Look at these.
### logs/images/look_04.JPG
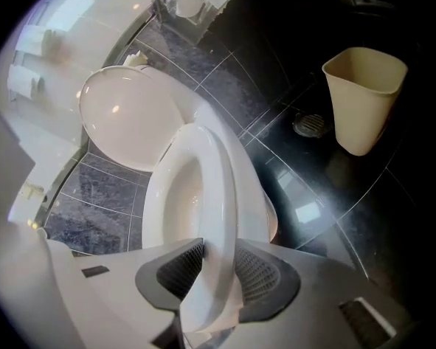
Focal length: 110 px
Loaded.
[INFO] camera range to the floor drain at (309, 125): 17 inches
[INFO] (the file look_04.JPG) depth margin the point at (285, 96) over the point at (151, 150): 8 inches
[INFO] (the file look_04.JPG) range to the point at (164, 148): 15 inches
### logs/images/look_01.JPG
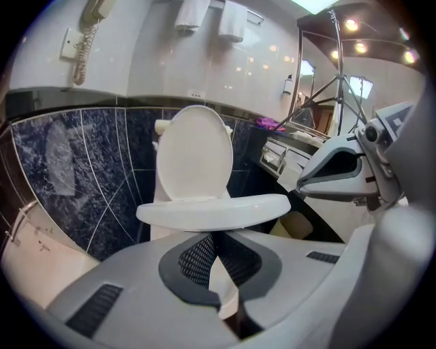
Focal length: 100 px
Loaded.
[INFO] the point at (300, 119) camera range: 27 inches
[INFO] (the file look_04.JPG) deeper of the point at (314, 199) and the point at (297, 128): the point at (297, 128)
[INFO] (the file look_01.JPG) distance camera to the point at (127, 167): 21 inches
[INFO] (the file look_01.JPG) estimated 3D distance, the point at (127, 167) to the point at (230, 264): 29 inches
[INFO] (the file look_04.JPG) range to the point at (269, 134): 23 inches
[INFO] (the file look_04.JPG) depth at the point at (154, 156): 16 inches
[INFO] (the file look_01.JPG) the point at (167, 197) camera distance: 19 inches
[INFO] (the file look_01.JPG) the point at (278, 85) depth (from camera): 22 inches
